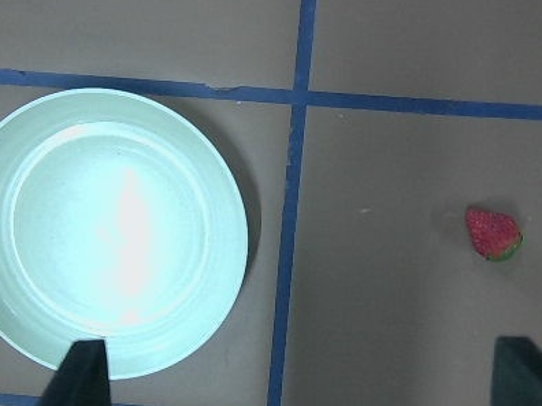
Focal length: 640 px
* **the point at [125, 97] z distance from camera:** 40.5 centimeters.
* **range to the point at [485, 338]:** 45.5 centimeters.
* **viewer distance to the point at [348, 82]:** 42.2 centimeters.
